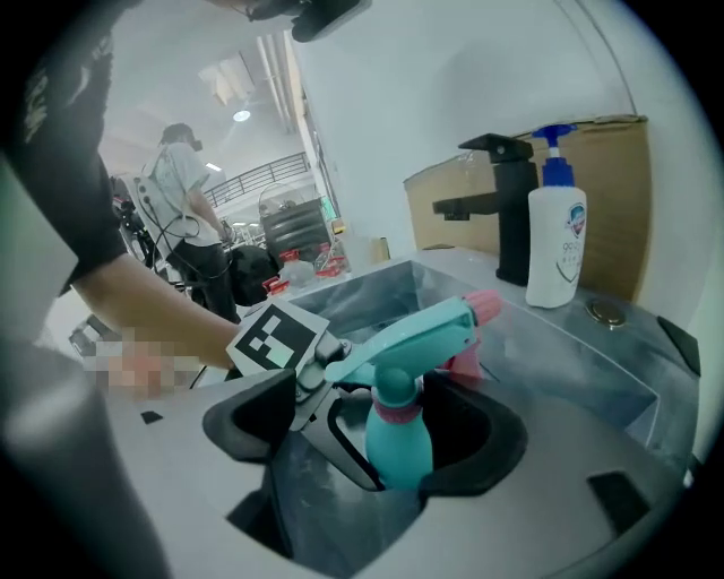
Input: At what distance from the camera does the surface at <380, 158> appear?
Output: Around 65.2 cm
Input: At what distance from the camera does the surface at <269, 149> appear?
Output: Around 395.8 cm
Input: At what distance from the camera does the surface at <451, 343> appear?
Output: Around 6.7 cm
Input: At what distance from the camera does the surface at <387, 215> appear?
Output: Around 81.8 cm
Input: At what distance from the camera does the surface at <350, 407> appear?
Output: Around 23.0 cm
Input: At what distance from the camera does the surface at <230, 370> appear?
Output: Around 17.6 cm
